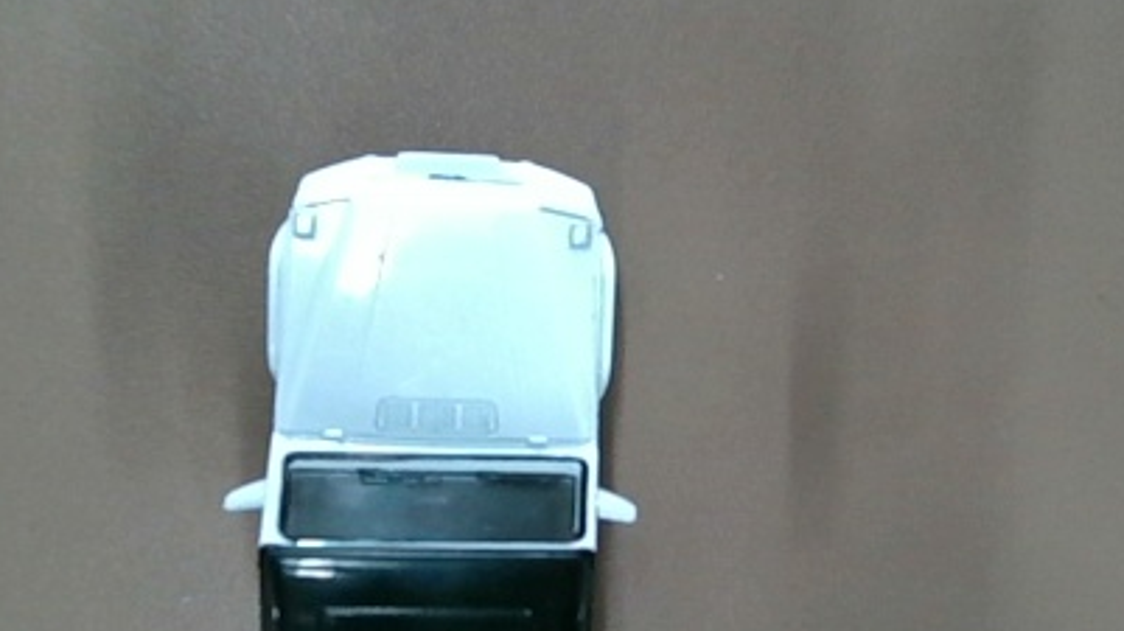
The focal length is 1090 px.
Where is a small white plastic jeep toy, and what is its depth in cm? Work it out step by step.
Position in the image: (441, 466)
Opposite edges: (258, 572), (594, 576)
Size in the image = √((594 - 258)² + (576 - 572)²) = 336 px
Actual size ≈ 4.3 cm
Depth = focal length · actual size / size in the image = 1090 · 4.3 / 336 = 13.9 cm
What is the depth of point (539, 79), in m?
0.181
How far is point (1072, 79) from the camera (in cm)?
18.7
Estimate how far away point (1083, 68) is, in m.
0.187
